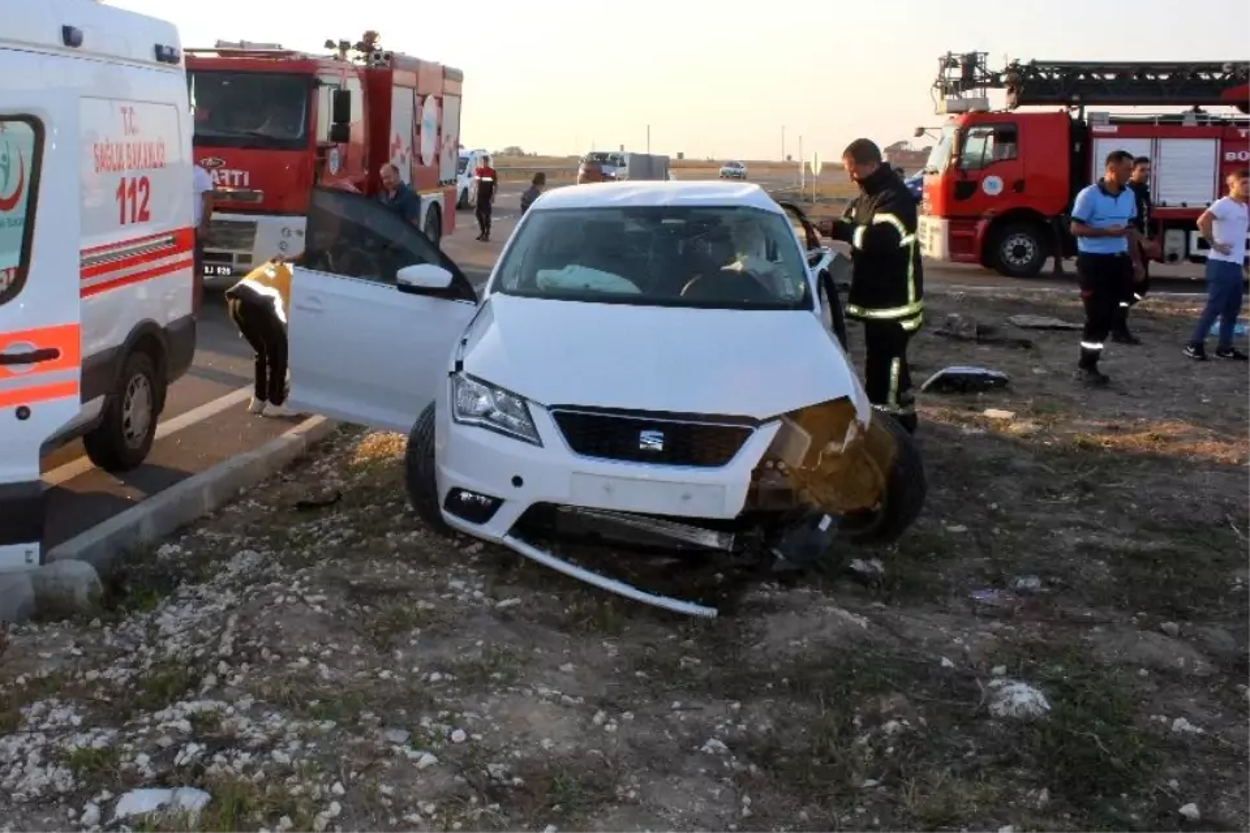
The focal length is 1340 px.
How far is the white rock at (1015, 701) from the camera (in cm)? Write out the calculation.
Edges: (988, 701), (1050, 705)
Real span ≈ 18.9 cm
Span in the image = √((1050 − 988)² + (705 − 701)²) = 62 px
Distance from the camera = focal length × real span / span in the image = 1340 × 18.9 / 62 = 408.5 cm
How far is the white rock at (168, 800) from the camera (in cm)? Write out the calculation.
Edges: (115, 805), (210, 799)
Real span ≈ 24.4 cm
Span in the image = √((210 − 115)² + (805 − 799)²) = 95 px
Distance from the camera = focal length × real span / span in the image = 1340 × 24.4 / 95 = 344.2 cm
